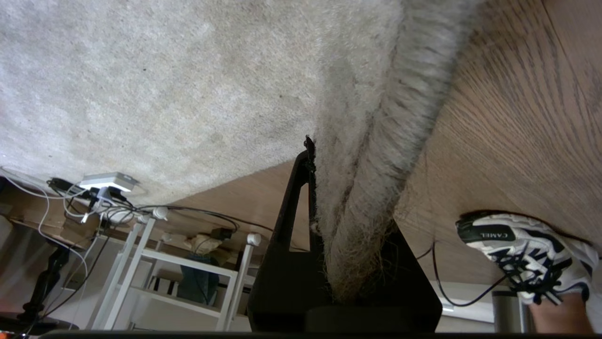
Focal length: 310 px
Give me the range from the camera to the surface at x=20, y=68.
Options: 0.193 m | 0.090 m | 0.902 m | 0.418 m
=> 0.418 m
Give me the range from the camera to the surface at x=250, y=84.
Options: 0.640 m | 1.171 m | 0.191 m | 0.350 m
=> 0.350 m
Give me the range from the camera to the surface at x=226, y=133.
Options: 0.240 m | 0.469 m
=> 0.469 m
